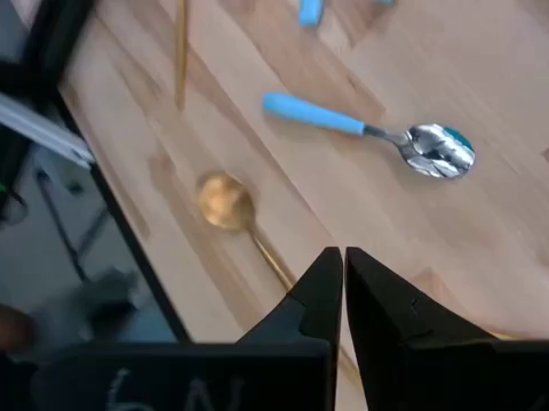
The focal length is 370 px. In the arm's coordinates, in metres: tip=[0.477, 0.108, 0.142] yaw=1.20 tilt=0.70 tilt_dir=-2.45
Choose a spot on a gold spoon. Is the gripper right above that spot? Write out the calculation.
Gold spoon: pixel (225, 203)
Where the gripper would land: (467, 224)
Gap right in the picture ≈ -0.167 m
Gap up in the picture ≈ 0.008 m
Picture right, in the arm's axes = (cos(yaw), sin(yaw)) = (cos(1.20), sin(1.20)) = (0.362, 0.932)
Picture up, in the arm's axes = (-sin(yaw), cos(yaw)) = (-0.932, 0.362)
Move = gap right · picture right + gap up · picture up = -0.167 · (0.362, 0.932) + 0.008 · (-0.932, 0.362) = (-0.068, -0.153) m
New position = tip + move = (0.477, 0.108) + (-0.068, -0.153) = (0.409, -0.045) m
Distance to move = √((-0.068)² + (-0.153)²) = 0.167 m
Lined up (within 0.02 m)? 0.167 ≥ 0.02, so no
